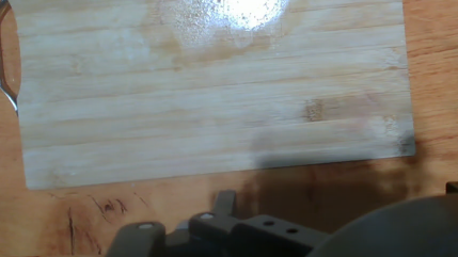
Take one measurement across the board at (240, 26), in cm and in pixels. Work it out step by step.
Physical size: about 32.3 cm
Edge pixels: (21, 47), (401, 12)
Size in pixels = sqrt((401 - 21)^2 + (47 - 12)^2) = 382 px
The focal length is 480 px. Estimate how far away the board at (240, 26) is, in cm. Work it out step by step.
Depth = focal length * physical size / size in pixels = 480 * 32.3 / 382 = 40.6 cm
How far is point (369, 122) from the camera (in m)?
0.411
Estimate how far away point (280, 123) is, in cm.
41.2
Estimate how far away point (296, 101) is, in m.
0.411
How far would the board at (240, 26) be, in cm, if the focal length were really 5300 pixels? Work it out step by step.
Depth = focal length * physical size / size in pixels = 5300 * 32.3 / 382 = 448.1 cm
